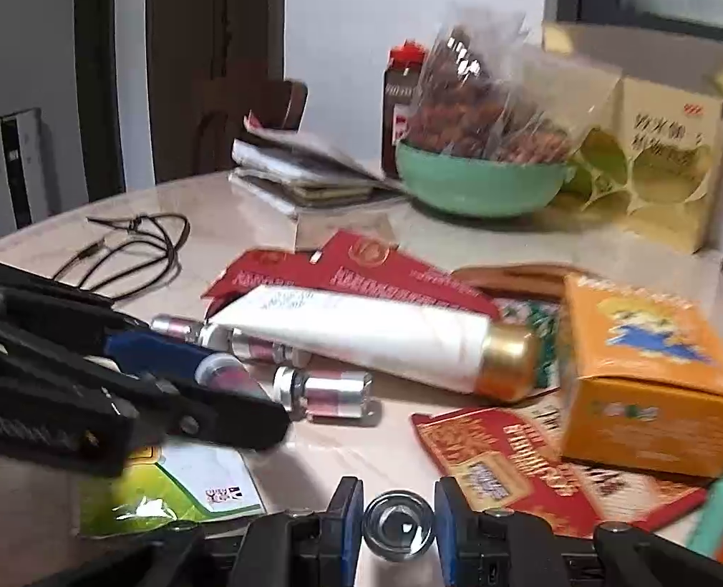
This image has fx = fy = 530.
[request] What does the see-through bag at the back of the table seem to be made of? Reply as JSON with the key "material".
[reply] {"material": "plastic"}
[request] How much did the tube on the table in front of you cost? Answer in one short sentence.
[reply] I can't tell its price from the photo.
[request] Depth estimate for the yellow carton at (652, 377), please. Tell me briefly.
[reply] The yellow carton at (652, 377) sits 18.2 centimeters from the camera.
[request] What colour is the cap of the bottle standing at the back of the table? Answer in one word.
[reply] Red
